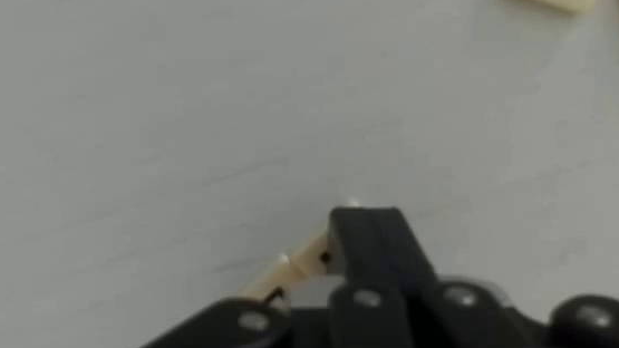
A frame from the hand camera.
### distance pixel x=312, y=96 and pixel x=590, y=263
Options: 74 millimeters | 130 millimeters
74 millimeters

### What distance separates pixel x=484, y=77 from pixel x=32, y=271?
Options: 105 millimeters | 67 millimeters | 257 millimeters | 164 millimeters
105 millimeters

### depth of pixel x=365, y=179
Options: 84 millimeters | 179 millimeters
179 millimeters

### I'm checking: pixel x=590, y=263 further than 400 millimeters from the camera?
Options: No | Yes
No

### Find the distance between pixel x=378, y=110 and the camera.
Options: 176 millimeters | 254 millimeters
176 millimeters

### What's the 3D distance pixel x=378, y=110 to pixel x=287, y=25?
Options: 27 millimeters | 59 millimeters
27 millimeters

